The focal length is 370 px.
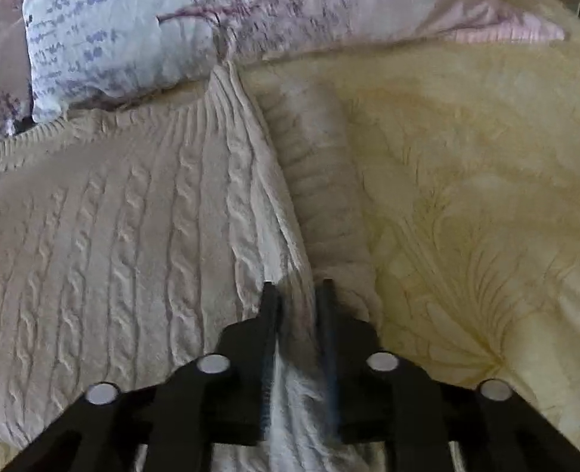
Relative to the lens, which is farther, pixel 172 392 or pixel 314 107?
pixel 314 107

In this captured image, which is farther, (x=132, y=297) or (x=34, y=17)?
(x=34, y=17)

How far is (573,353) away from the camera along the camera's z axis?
0.359 ft

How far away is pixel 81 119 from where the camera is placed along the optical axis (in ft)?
0.79

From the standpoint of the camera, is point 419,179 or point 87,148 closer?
point 419,179

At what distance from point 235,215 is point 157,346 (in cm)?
6.4

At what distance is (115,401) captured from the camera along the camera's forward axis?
7.2 centimetres

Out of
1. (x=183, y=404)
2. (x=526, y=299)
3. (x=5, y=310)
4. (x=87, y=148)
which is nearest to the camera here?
(x=183, y=404)

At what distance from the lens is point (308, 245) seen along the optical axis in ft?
0.48

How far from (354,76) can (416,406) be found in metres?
0.22

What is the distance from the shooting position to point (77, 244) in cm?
16.9

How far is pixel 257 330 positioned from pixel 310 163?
0.288ft

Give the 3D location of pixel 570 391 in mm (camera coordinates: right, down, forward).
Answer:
(107, 63, 102)

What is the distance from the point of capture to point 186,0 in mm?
202

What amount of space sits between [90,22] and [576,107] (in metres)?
0.35

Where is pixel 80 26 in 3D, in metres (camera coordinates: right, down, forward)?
(-0.159, -0.152, 0.209)

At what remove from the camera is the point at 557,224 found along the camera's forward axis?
14.3 centimetres

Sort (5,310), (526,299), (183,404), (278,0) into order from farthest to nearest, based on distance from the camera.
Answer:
(278,0) → (5,310) → (526,299) → (183,404)

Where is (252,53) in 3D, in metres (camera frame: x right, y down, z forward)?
(-0.027, -0.129, 0.237)

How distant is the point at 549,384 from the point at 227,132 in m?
0.19

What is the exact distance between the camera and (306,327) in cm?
12.3

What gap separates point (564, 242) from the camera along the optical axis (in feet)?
0.45

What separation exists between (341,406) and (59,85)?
0.29 metres
